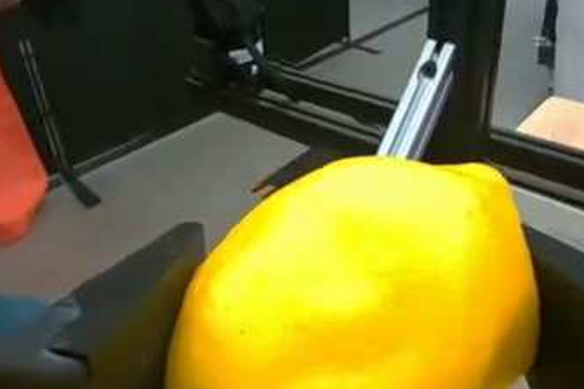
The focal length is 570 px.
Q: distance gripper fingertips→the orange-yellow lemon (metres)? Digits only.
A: 0.038
